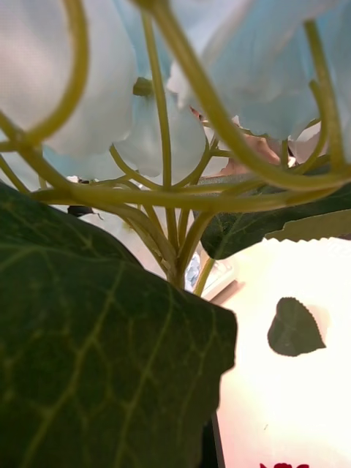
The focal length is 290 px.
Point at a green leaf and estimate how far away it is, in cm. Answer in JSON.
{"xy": [292, 329], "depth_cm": 44.0}
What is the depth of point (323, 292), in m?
0.48
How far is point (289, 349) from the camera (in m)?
0.43
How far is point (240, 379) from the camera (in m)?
0.45
